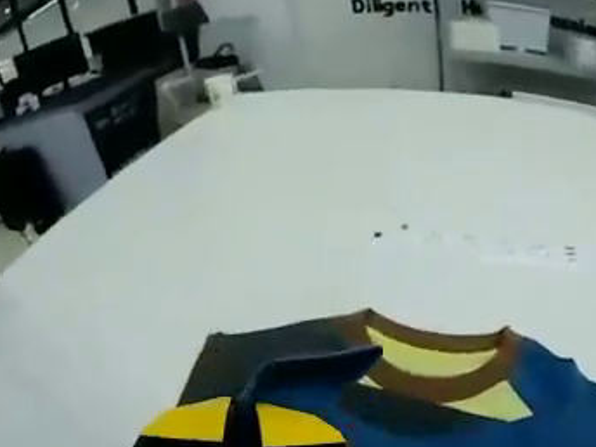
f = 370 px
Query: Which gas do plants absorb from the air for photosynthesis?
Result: Plants absorb carbon dioxide from the air for photosynthesis.
Query: 50 centimeters — is the brown collar at [434, 340] closer than that to the camera? Write 1 for yes and 0 for no.
Result: 1
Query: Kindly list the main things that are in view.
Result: Garment, table, gripper, monitors, cup, shelf, lettering
Query: Depth reading at the point at [524, 408]? (in centimetres)
Result: 19.9 centimeters from the camera.
Query: what is distance of the point at [219, 125] to the camera
(in centimetres)
Result: It's about 77.0 centimeters away.
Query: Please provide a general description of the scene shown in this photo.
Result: A multicoloured garment lies on a large white tabletop, with a dark and yellow gripper visible at the bottom of the view. Behind the table is an office-like room with dark monitors on the left, and shelving on the right. Dark lettering appears on the pale background at the top.
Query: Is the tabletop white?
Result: Yes, the tabletop is white.
